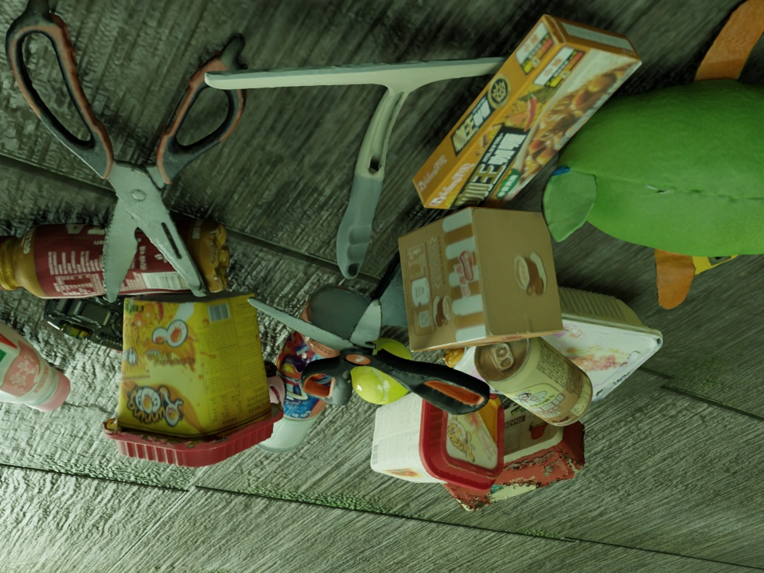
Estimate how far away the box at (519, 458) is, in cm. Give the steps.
Edges: (443, 486), (583, 426)
True size parallel to the image plane ≈ 17.9 cm
Size in pixels = sqrt((583 - 443)^2 + (486 - 426)^2) = 152 px
Focal length ≈ 730 px
Distance from the camera = focal length * true size / size in pixels = 730 * 17.9 / 152 = 86.0 cm
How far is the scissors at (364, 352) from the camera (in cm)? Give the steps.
Edges: (249, 299), (488, 400)
True size parallel to the image plane ≈ 20.0 cm
Size in pixels = sqrt((488 - 249)^2 + (400 - 299)^2) = 259 px
Distance from the camera = focal length * true size / size in pixels = 730 * 20.0 / 259 = 56.4 cm
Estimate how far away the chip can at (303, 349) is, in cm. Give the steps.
Edges: (343, 286), (271, 452)
True size parallel to the image plane ≈ 17.5 cm
Size in pixels = sqrt((343 - 271)^2 + (452 - 286)^2) = 181 px
Distance from the camera = focal length * true size / size in pixels = 730 * 17.5 / 181 = 70.6 cm
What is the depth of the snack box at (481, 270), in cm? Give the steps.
Edges: (402, 285), (554, 266)
True size parallel to the image plane ≈ 11.6 cm
Size in pixels = sqrt((554 - 402)^2 + (285 - 266)^2) = 153 px
Distance from the camera = focal length * true size / size in pixels = 730 * 11.6 / 153 = 55.3 cm
